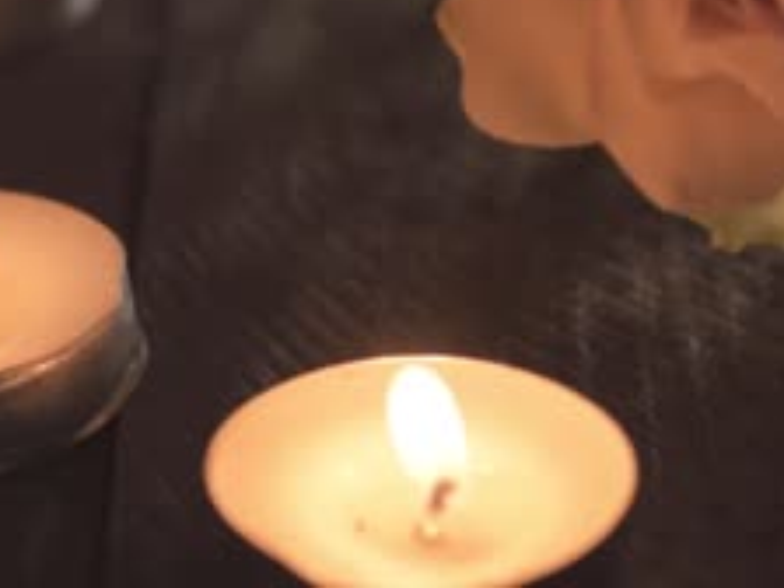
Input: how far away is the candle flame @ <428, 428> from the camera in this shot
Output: 36.5 cm
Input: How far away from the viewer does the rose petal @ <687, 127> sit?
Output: 36.5 cm
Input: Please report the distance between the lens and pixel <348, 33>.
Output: 46.3 cm
